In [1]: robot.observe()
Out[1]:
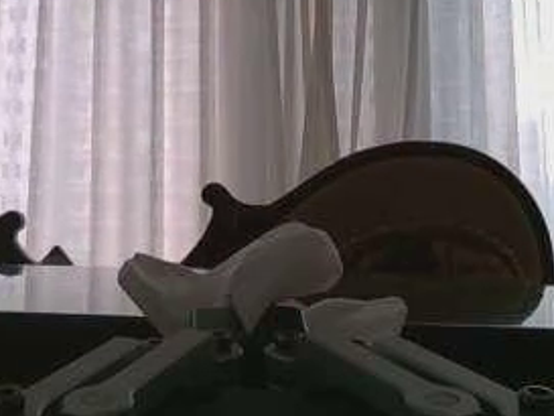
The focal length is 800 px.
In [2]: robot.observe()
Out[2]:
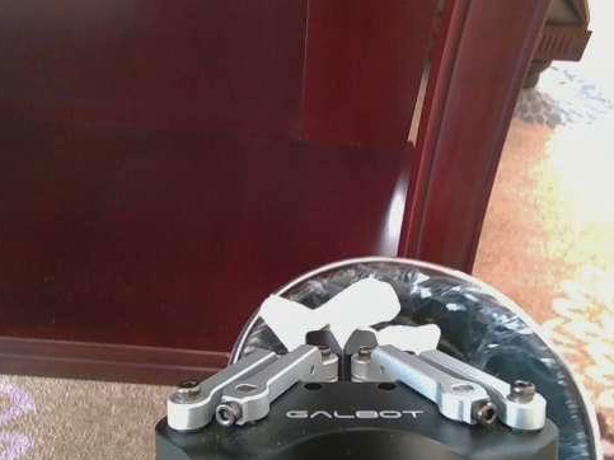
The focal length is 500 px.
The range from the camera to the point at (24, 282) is 0.60m.
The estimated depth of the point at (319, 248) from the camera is 0.66m.
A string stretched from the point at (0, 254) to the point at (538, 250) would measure 0.78m.
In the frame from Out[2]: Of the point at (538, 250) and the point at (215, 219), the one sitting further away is the point at (538, 250).
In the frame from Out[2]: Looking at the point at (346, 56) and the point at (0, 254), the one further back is the point at (346, 56).
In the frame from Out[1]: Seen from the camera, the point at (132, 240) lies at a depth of 2.60m.
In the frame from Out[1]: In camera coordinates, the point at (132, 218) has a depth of 2.63m.
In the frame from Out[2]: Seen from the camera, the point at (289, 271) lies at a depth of 0.63m.
